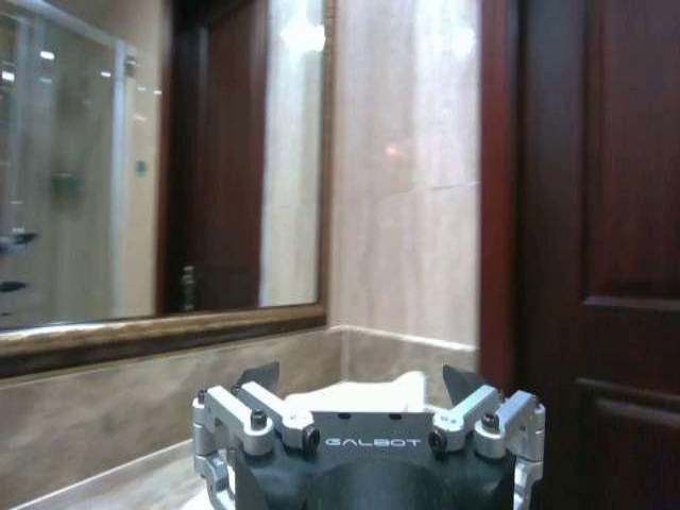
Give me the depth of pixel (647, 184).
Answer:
68.8 cm
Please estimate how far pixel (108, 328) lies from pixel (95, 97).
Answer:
191.8 cm
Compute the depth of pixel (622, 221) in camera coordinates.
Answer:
70.9 cm
